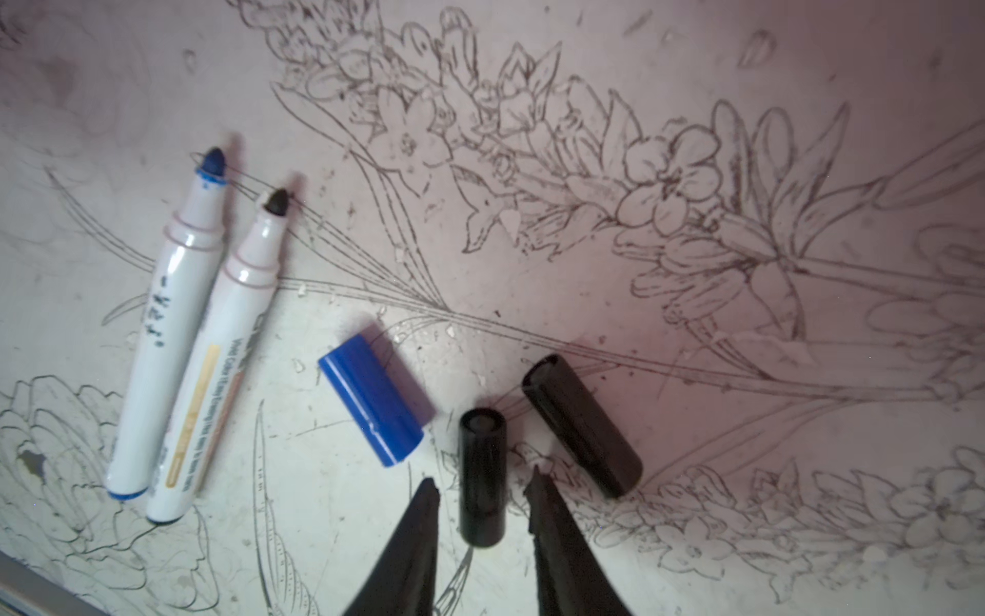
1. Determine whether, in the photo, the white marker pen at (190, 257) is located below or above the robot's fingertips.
above
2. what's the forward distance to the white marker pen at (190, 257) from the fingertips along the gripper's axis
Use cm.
about 2.6 cm
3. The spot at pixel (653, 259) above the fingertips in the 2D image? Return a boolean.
true
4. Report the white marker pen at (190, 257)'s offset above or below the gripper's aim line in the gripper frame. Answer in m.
up 0.055 m
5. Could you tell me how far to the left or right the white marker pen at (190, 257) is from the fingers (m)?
left 0.077 m
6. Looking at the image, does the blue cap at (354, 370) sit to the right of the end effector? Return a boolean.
false
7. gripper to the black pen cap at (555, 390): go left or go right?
right
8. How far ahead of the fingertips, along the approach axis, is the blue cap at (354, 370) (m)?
about 0.015 m
